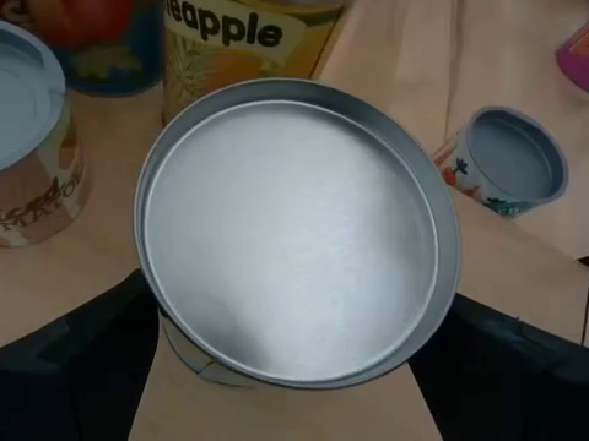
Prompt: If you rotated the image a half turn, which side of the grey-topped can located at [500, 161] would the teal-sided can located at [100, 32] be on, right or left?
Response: Right.

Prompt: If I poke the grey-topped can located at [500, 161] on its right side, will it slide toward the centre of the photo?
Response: Yes.

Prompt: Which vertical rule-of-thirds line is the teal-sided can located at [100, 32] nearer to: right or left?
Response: Left.

